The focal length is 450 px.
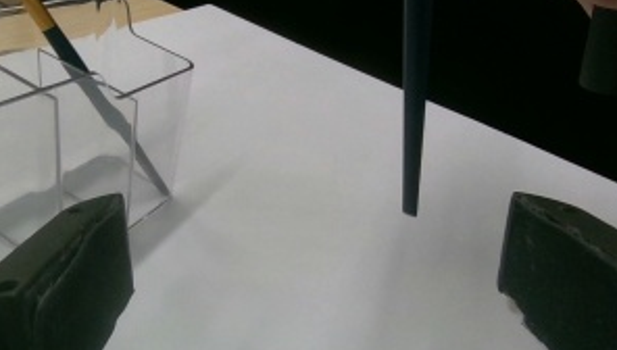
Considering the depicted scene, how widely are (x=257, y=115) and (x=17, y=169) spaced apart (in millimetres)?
240

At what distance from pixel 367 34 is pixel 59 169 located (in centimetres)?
97.4

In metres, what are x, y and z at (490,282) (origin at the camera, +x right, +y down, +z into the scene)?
(0.113, 0.067, 0.290)

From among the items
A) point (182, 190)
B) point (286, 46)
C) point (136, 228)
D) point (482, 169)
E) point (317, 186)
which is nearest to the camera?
point (136, 228)

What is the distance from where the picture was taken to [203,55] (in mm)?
434

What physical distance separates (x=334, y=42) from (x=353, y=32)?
0.055 m

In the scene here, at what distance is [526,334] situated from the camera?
0.262 m

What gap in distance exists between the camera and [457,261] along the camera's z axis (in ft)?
0.974

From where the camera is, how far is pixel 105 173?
18.9 centimetres

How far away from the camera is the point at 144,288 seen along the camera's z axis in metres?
0.209

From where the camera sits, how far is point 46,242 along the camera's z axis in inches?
2.69

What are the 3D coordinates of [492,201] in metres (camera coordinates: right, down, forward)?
(0.145, 0.021, 0.371)

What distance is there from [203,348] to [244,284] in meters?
0.044

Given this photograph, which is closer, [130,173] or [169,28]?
[130,173]

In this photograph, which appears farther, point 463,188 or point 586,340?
point 463,188

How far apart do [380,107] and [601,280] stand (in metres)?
0.388

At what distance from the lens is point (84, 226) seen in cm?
7.4

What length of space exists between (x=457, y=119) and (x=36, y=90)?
423mm

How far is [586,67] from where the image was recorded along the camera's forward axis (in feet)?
0.656

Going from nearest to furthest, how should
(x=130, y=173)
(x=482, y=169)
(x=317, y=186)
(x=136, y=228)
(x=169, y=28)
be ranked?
1. (x=130, y=173)
2. (x=136, y=228)
3. (x=317, y=186)
4. (x=482, y=169)
5. (x=169, y=28)

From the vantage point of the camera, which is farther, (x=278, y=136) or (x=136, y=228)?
(x=278, y=136)

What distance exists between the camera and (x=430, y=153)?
404 millimetres

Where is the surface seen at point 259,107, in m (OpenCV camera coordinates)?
(-0.042, -0.057, 0.384)
